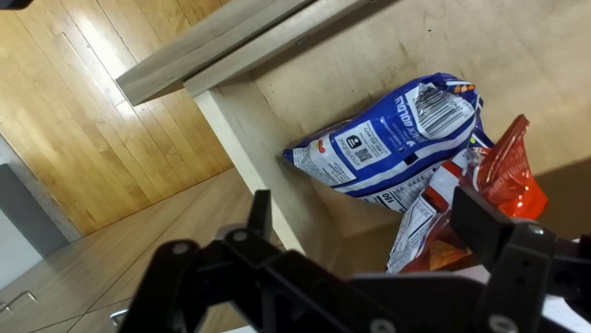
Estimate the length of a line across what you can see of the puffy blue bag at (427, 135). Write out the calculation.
True span ≈ 12.0 cm
Opposite edges: (331, 187), (482, 106)
Span in pixels = √((482 − 331)² + (187 − 106)²) = 171 px
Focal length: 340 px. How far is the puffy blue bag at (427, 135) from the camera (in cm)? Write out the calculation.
Depth = focal length × true span ÷ span in pixels = 340 × 12.0 ÷ 171 = 23.9 cm
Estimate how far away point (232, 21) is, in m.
0.183
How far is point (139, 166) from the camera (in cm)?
121.8
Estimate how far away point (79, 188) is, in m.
1.328
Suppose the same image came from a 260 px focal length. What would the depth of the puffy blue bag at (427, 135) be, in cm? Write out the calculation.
Depth = focal length × true span ÷ span in pixels = 260 × 12.0 ÷ 171 = 18.2 cm
